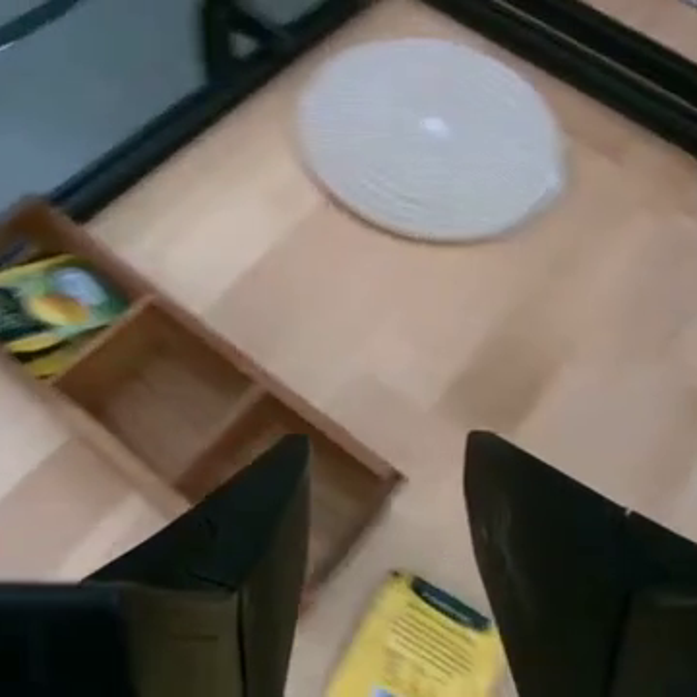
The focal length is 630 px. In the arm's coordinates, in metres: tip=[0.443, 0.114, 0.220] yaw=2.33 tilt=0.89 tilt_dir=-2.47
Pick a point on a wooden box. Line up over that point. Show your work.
Wooden box: at (165, 395)
Where the gripper would land: (304, 630)
Offset right in the image ≈ -0.080 m
Offset up in the image ≈ 0.115 m
Image right, in the arm's axes = (cos(yaw), sin(yaw)) = (cos(2.33), sin(2.33)) = (-0.688, 0.725)
Image up, in the arm's axes = (-sin(yaw), cos(yaw)) = (-0.725, -0.688)
Move = offset right * image right + offset up * image up = -0.080 * (-0.688, 0.725) + 0.115 * (-0.725, -0.688) = (-0.028, -0.137) m
New position = tip + move = (0.443, 0.114) + (-0.028, -0.137) = (0.415, -0.023) m
Distance to move = sqrt((-0.028)^2 + (-0.137)^2) = 0.140 m
Lined up before moving (within 0.02 m)? 0.140 >= 0.02, so no
